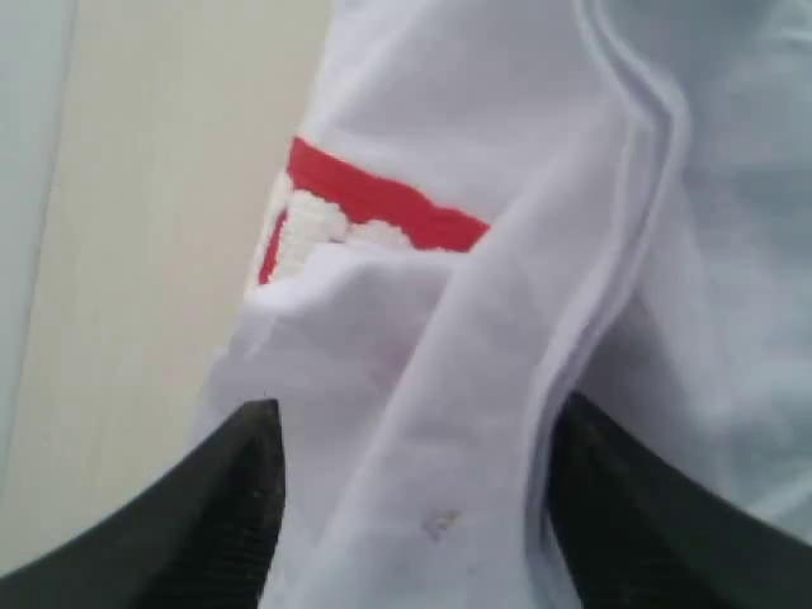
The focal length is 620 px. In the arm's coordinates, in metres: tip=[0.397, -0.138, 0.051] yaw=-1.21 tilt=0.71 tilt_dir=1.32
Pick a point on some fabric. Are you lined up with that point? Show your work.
Fabric: at (624, 138)
Going straight down, the gripper lands at: (466, 424)
Gap right in the image ≈ 0.030 m
Gap up in the image ≈ 0.062 m
Image right, in the arm's axes = (cos(yaw), sin(yaw)) = (cos(-1.21), sin(-1.21)) = (0.353, -0.936)
Image up, in the arm's axes = (-sin(yaw), cos(yaw)) = (0.936, 0.353)
Move = gap right × image right + gap up × image up = 0.030 × (0.353, -0.936) + 0.062 × (0.936, 0.353) = (0.069, -0.006) m
Target = tip + move = (0.397, -0.138) + (0.069, -0.006) = (0.466, -0.144) m
Distance to move = √(0.069² + (-0.006)²) = 0.069 m
Lined up (within 0.02 m)? 0.069 ≥ 0.02, so no
